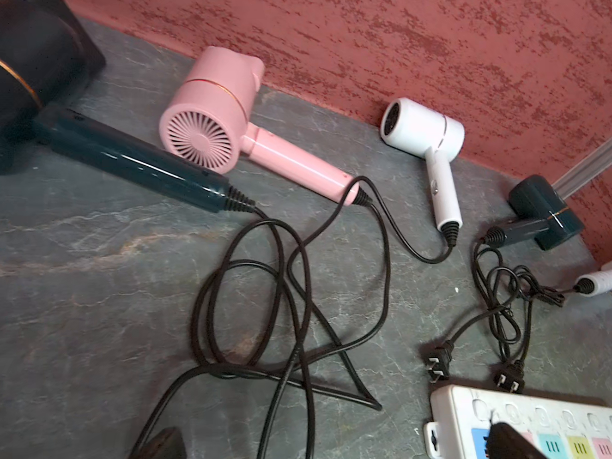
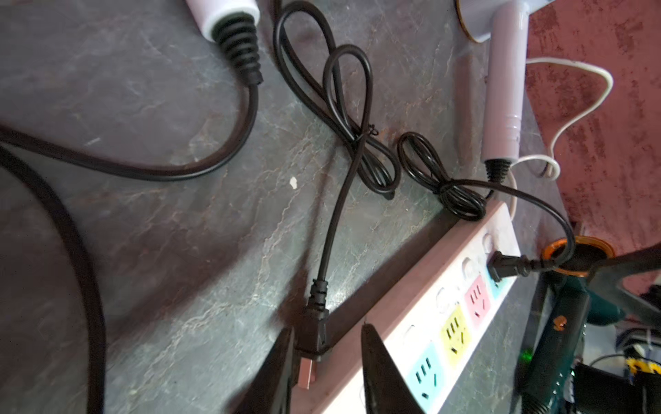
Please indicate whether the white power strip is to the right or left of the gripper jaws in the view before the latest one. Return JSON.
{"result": "right"}

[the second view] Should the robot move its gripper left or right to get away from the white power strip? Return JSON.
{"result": "left"}

